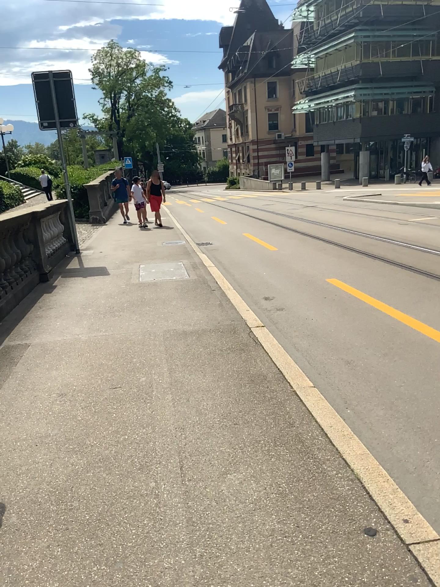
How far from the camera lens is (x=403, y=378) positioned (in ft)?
11.9

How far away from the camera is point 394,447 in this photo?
2.73 meters

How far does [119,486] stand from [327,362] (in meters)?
2.06

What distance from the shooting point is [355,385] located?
3486mm

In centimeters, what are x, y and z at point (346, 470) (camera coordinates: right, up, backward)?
(63, -90, -241)

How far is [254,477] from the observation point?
2385 millimetres

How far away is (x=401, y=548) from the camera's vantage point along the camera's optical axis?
1890mm

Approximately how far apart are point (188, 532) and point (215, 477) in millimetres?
385

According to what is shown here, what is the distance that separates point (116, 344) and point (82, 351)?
0.31 meters

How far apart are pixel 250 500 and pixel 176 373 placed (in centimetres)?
156

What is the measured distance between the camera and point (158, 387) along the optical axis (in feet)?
11.3

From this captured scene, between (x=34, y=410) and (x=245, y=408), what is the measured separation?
4.48 ft

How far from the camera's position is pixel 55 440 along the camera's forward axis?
279cm

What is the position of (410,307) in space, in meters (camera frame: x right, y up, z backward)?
(1.91, -0.20, -4.87)

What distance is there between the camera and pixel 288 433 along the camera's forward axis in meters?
2.76

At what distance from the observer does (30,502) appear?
226 cm

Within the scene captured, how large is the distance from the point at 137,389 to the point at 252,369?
87cm

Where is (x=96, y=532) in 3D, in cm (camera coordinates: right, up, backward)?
(-52, -103, -206)
